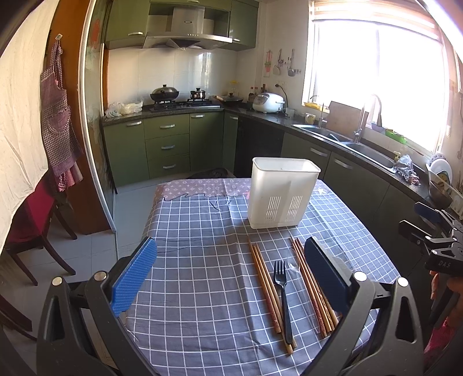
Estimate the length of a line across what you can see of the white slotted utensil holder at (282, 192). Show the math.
Real span ≈ 16.6 cm
Opposite edges: (282, 227), (285, 157)
Span in pixels = √((285 − 282)² + (227 − 157)²) = 70 px
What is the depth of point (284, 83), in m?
1.643
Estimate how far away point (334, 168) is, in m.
0.909
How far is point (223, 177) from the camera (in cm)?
205.2
